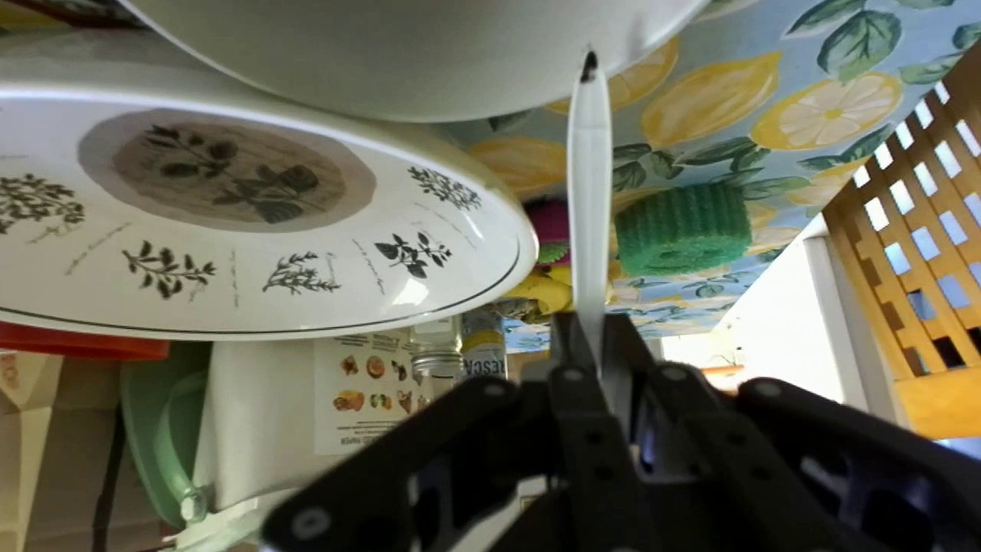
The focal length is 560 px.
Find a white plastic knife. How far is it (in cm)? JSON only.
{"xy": [590, 175], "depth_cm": 15.0}
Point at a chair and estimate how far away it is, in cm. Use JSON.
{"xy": [920, 229], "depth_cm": 64.5}
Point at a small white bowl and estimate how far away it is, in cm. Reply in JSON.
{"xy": [415, 54], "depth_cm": 17.0}
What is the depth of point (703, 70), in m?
0.27
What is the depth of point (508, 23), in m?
0.17
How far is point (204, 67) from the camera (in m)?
0.16
